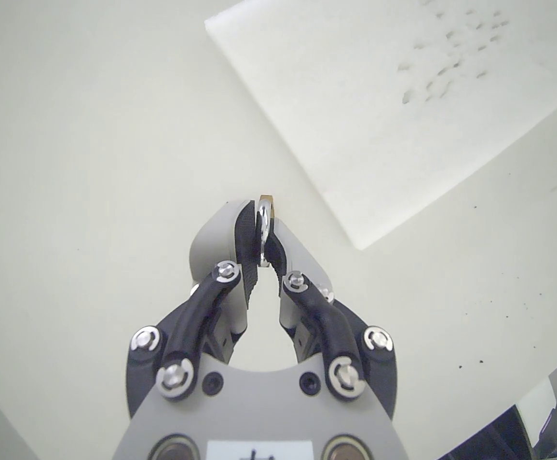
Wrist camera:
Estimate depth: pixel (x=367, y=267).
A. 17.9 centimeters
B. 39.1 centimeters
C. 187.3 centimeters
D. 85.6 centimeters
A. 17.9 centimeters
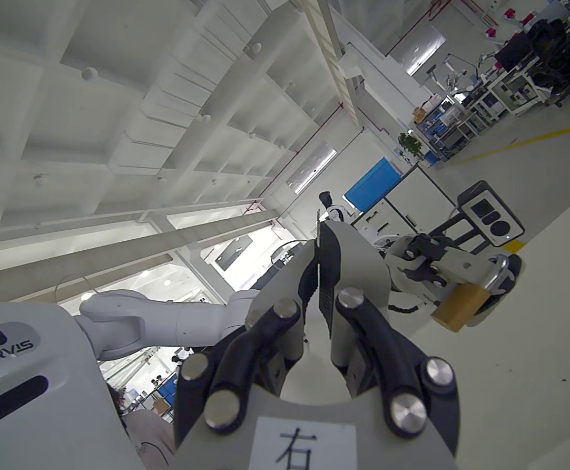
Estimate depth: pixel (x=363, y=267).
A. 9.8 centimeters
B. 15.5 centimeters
A. 9.8 centimeters
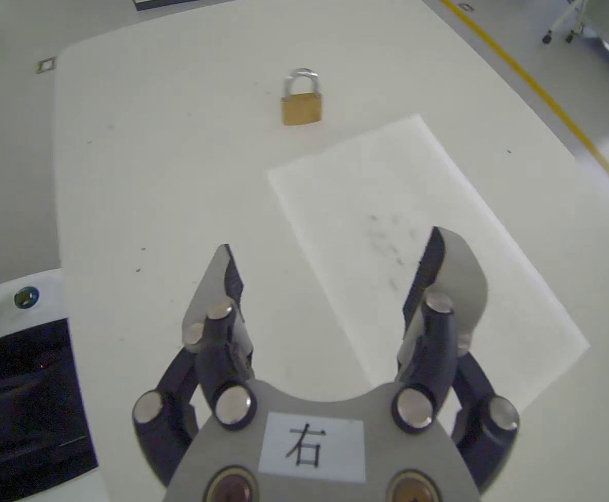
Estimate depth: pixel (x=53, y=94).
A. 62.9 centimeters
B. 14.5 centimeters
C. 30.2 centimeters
C. 30.2 centimeters
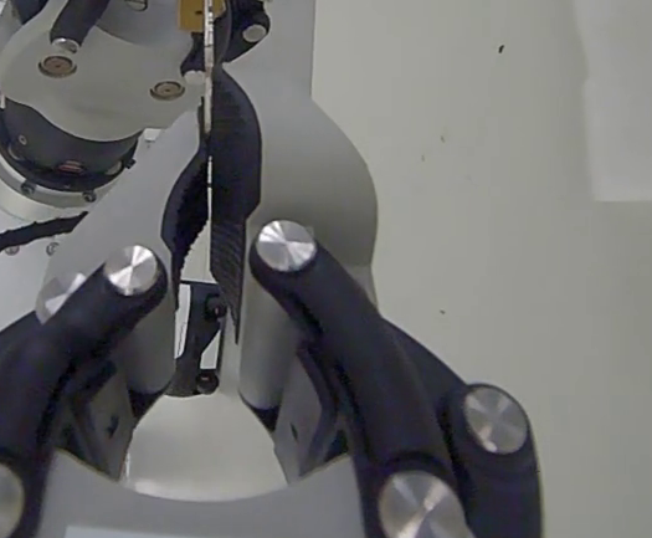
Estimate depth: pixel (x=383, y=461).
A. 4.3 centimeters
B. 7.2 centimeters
B. 7.2 centimeters
